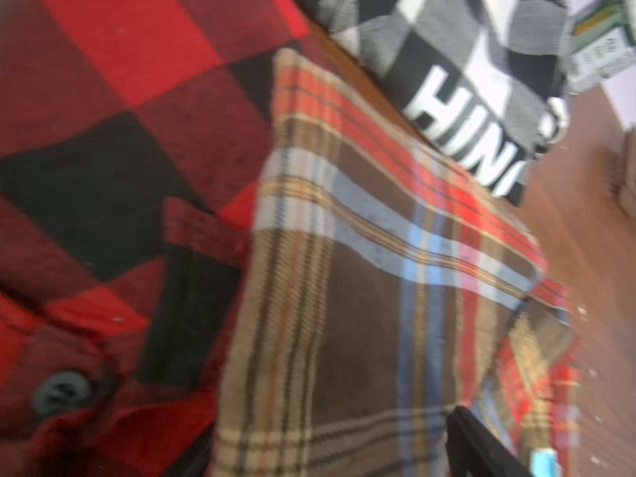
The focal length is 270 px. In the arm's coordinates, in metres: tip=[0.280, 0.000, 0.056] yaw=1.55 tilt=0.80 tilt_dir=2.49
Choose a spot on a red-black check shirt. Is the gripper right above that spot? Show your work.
Red-black check shirt: pixel (84, 144)
Going straight down, the gripper lands at: (342, 396)
Error right in the picture ≈ -0.079 m
Error up in the picture ≈ 0.073 m
Picture right, in the arm's axes = (cos(yaw), sin(yaw)) = (cos(1.55), sin(1.55)) = (0.021, 1.000)
Picture up, in the arm's axes = (-sin(yaw), cos(yaw)) = (-1.000, 0.021)
Move = error right · picture right + error up · picture up = -0.079 · (0.021, 1.000) + 0.073 · (-1.000, 0.021) = (-0.075, -0.077) m
New position = tip + move = (0.280, 0.000) + (-0.075, -0.077) = (0.205, -0.077) m
Length of the move = √((-0.075)² + (-0.077)²) = 0.107 m
Lined up (within 0.02 m)? 0.107 ≥ 0.02, so no
